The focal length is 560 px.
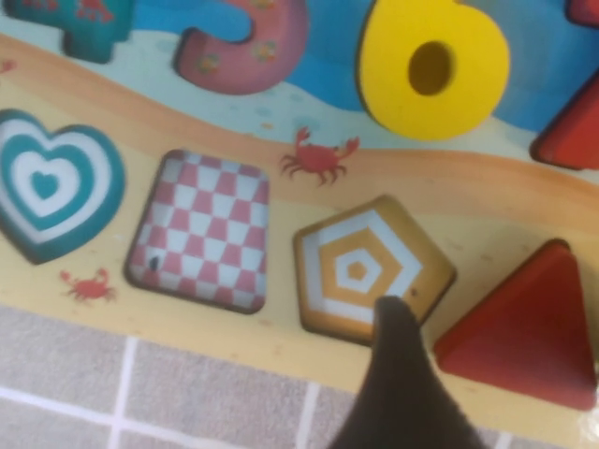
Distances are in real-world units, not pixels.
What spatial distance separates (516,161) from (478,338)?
0.041 metres

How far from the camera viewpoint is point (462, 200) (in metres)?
0.127

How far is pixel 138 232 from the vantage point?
0.139 meters

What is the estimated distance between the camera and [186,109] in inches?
5.11

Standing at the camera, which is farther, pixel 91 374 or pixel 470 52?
pixel 91 374

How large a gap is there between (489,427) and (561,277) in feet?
0.133

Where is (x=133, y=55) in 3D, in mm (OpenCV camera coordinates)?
(-36, -40, 128)

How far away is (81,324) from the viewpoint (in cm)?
14.4

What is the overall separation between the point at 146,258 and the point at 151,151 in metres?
0.027

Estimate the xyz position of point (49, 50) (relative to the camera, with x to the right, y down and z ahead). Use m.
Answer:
(-0.055, -0.041, 0.130)

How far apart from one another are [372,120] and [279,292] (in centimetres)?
4.6

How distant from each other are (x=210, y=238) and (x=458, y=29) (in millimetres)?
72

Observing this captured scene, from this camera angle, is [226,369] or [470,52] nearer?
[470,52]

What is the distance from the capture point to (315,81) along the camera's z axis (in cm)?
12.5

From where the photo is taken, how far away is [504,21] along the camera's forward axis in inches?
4.54

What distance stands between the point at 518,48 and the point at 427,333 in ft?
0.216

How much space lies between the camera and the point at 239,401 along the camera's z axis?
0.485ft

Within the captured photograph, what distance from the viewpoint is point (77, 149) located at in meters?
0.135

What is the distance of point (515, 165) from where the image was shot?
0.123 metres

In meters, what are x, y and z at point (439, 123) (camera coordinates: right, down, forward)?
(0.032, -0.023, 0.122)
